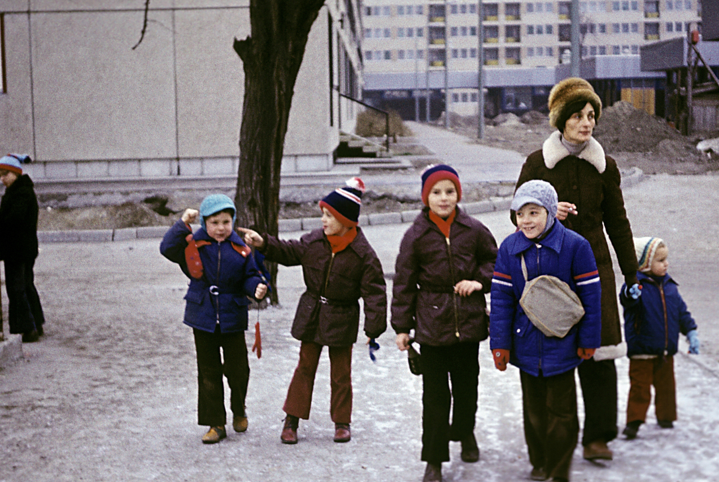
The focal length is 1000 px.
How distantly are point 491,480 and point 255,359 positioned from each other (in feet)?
11.0

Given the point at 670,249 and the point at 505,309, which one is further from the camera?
the point at 670,249

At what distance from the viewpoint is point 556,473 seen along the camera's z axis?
465cm

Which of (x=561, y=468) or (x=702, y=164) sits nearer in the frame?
(x=561, y=468)

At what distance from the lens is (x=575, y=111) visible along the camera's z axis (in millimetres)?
5123

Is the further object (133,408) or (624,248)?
(133,408)

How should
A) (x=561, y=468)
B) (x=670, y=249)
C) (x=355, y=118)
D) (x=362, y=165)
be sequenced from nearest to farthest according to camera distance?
(x=561, y=468)
(x=670, y=249)
(x=362, y=165)
(x=355, y=118)

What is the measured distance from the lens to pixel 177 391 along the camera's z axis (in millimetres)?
6914

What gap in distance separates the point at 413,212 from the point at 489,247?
12691mm

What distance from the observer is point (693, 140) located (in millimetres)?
31058

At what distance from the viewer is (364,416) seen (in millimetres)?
6232

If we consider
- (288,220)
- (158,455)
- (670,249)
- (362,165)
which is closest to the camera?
(158,455)

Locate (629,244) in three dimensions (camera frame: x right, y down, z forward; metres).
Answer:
(1.43, 0.02, 5.25)

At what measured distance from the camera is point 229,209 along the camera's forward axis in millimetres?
5623

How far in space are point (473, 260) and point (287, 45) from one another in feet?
17.2

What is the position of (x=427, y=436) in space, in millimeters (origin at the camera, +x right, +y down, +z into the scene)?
(340, 972, 4950)

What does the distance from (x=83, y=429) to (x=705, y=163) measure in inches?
891

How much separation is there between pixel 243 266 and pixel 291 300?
498 cm

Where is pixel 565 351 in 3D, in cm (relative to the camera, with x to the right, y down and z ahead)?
(97, 52, 467)

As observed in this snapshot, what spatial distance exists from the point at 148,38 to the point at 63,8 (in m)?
1.67

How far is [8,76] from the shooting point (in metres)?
19.1

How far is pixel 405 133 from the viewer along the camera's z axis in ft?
157

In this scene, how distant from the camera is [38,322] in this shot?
8777mm
